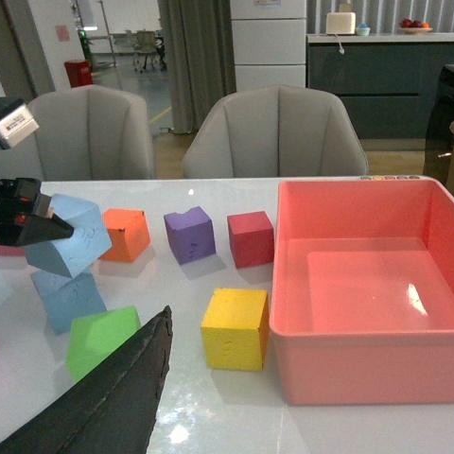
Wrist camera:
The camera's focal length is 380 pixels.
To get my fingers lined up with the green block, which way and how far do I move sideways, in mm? Left: 190 mm
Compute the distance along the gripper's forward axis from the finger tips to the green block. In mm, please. 188 mm
